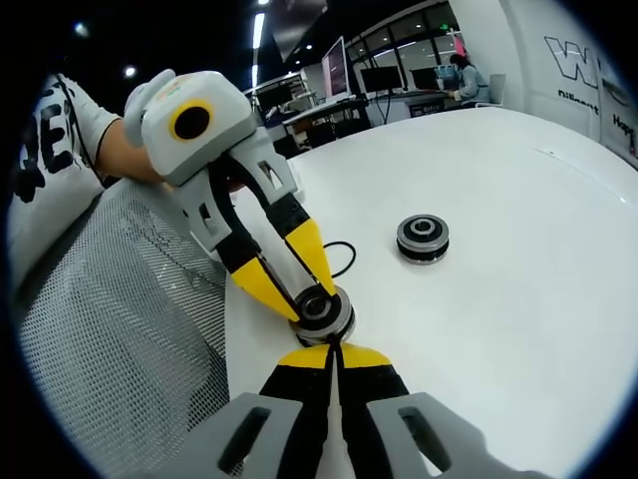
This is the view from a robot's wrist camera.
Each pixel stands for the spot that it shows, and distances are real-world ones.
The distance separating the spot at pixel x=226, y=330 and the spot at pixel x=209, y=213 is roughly 10.3 centimeters.
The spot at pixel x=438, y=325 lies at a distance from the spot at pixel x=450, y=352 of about 2.0 centimeters.
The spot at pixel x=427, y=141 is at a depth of 36.3 centimeters.
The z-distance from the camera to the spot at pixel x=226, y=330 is 15.7 centimeters.
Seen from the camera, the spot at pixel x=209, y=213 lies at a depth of 11.9 centimeters.
